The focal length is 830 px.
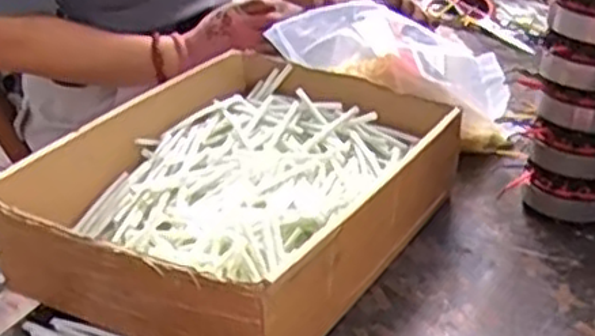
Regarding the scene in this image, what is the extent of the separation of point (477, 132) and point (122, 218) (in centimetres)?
33.8

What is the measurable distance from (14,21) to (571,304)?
72.8 centimetres

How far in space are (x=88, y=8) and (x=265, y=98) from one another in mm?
343

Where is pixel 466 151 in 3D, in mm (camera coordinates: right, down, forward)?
(164, -16, 798)

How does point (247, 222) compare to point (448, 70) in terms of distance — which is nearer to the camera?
point (247, 222)

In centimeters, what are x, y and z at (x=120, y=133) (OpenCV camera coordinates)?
(-14.3, -2.7, 69.0)

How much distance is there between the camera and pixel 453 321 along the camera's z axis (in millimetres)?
601

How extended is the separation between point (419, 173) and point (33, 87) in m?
0.612

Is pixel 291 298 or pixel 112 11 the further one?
pixel 112 11

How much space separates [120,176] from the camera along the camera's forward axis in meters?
0.690

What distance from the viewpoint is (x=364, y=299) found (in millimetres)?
623

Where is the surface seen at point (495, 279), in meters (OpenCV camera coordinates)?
(0.154, 0.087, 0.643)

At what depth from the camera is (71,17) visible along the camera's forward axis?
1.027 metres

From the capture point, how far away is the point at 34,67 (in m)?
1.101

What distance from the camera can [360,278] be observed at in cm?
61.0

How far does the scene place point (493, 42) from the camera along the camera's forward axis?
3.608ft

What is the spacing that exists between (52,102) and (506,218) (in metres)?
0.619

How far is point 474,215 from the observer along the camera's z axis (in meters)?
0.727

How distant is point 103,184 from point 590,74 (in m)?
0.401

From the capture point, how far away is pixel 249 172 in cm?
68.0

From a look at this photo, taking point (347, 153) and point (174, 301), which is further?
point (347, 153)

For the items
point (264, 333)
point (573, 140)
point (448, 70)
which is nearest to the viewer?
point (264, 333)

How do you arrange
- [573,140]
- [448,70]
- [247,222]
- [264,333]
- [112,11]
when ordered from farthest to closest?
1. [112,11]
2. [448,70]
3. [573,140]
4. [247,222]
5. [264,333]
